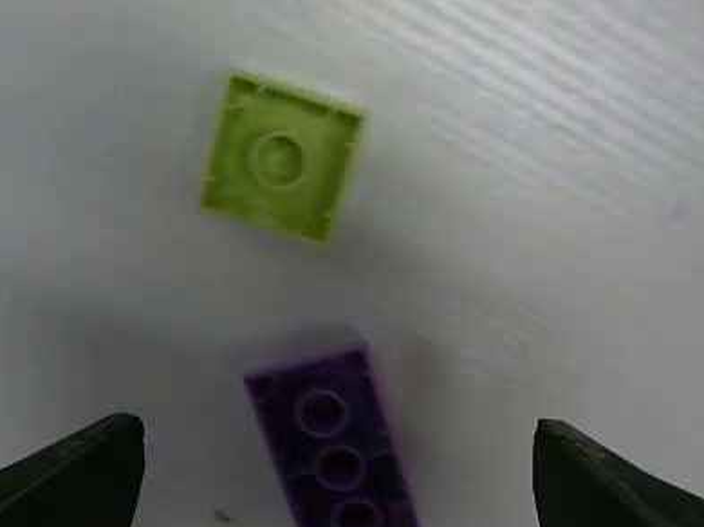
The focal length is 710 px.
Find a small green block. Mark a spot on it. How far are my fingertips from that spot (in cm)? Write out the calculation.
Where the fingertips would meet: at (334, 431), depth ≈ 14.9 cm
Small green block: at (287, 141), depth ≈ 17.7 cm
Forward = object depth − fingertip depth = 17.7 − 14.9 = 2.8 cm
Right of the fingertips ≈ -1.3 cm
Down from the fingertips ≈ -6.9 cm
Distance = √(forward² + right² + down²) = √(2.8² + (-1.3)² + (-6.9)²) = 7.6 cm
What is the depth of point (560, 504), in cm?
12.7
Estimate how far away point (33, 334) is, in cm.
19.6
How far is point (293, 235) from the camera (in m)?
0.18
